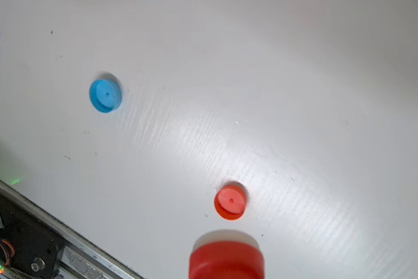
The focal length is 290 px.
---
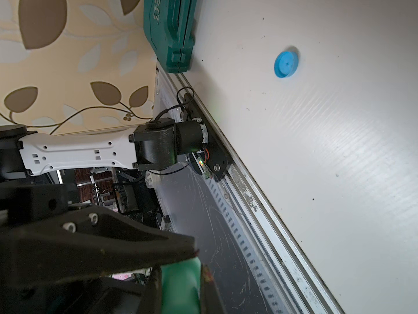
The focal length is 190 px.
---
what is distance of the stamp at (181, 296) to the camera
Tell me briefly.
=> Estimated at 3.2 inches.
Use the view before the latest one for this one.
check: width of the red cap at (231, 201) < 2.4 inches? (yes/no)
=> Yes
